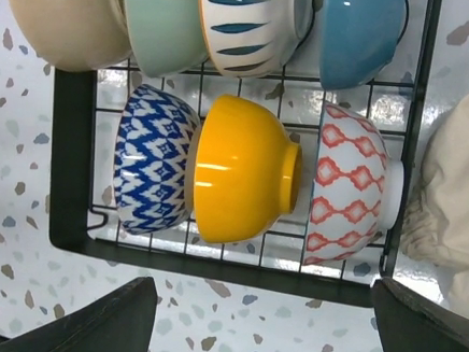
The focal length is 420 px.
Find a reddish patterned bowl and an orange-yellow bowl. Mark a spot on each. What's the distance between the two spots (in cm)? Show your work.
Reddish patterned bowl: at (359, 183), depth ≈ 25.1 cm
Orange-yellow bowl: at (247, 172), depth ≈ 27.2 cm
Gap across the image ≈ 6.8 cm
Depth gap = 27.2 - 25.1 = 2.1 cm
Distance = sqrt(gap across the image^2 + depth gap^2) = sqrt(6.8^2 + 2.1^2) = 7.1 cm
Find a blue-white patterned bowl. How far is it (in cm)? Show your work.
Pixel: (158, 126)
Edge pixels: (147, 232), (162, 92)
Apparent size = sqrt((162 - 147)^2 + (232 - 92)^2) = 141 px
Real size ≈ 10.2 cm
Distance from the camera = focal length * real size / apparent size = 420 * 10.2 / 141 = 30.4 cm
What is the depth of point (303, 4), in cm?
28.2
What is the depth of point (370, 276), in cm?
37.0
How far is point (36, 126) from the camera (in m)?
0.43
